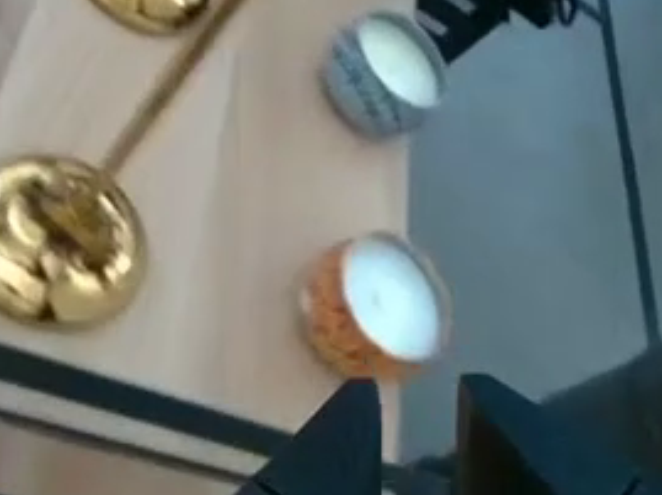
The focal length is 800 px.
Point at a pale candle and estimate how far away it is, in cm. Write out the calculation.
Position in the image: (390, 294)
Endpoints: (359, 240), (425, 358)
Size in pixels = √((425 - 359)² + (358 - 240)²) = 135 px
Real size ≈ 5.7 cm
Distance from the camera = focal length · real size / size in pixels = 800 · 5.7 / 135 = 33.8 cm
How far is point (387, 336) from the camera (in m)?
0.325
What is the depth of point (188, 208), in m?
0.331
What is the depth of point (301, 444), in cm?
8.3
